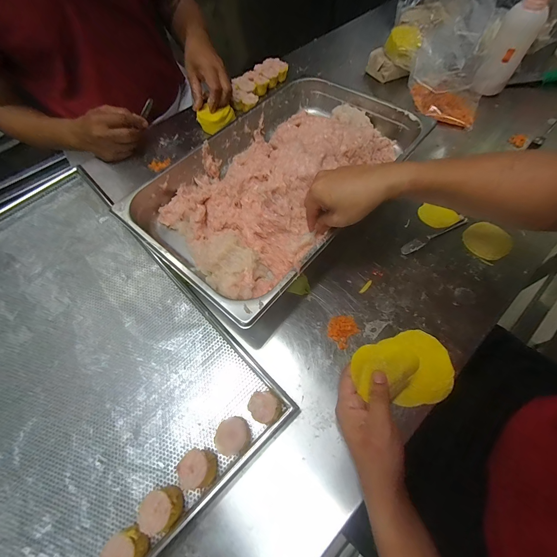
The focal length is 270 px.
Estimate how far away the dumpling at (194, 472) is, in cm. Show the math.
Edge pixels: (194, 448), (194, 490)
True size ≈ 5.0 cm
Size in pixels = 490 − 448 = 42 px
Depth = focal length × true size ÷ size in pixels = 270 × 5.0 ÷ 42 = 32.1 cm
